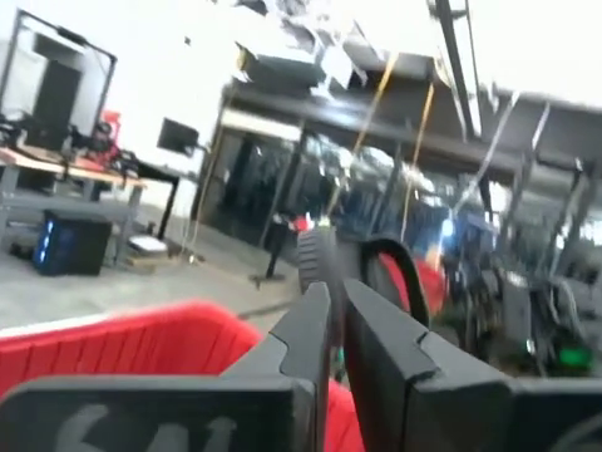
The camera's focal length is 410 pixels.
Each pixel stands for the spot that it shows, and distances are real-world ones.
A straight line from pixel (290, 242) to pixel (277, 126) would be 163 centimeters long.
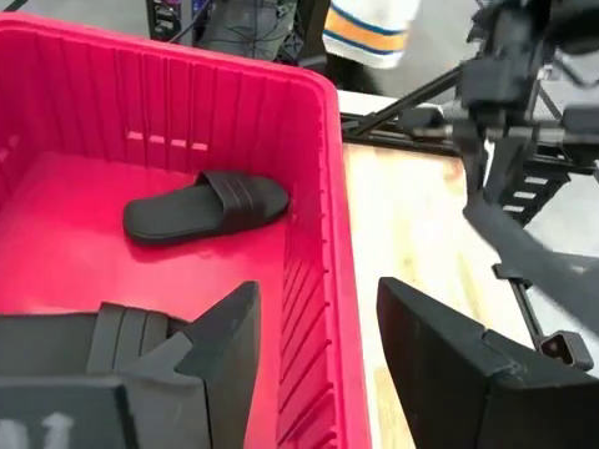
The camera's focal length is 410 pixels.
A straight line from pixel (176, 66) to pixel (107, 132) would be 16 centimeters long.
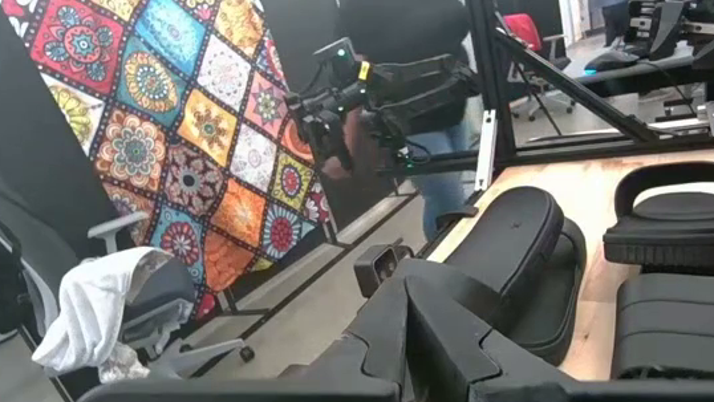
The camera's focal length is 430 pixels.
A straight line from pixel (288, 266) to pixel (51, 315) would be 149 centimeters long.
